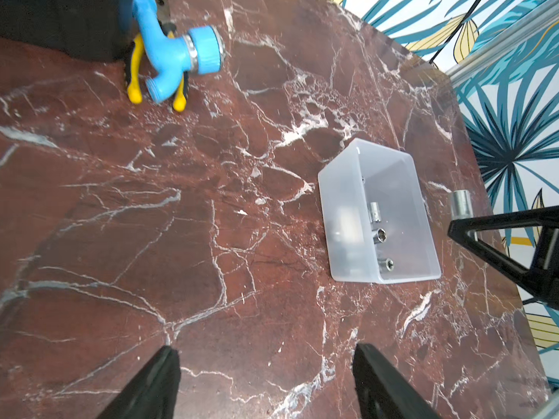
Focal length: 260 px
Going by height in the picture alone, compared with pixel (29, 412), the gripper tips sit higher.
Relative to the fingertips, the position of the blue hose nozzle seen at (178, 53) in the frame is higher.
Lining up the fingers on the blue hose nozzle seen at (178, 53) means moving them 8.0 cm left and 10.1 cm up.
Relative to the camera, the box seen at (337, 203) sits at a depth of 29.8 cm.
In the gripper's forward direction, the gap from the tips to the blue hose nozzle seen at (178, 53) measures 20.9 cm.
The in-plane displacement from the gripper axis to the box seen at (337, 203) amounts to 8.3 cm right and 4.1 cm down.
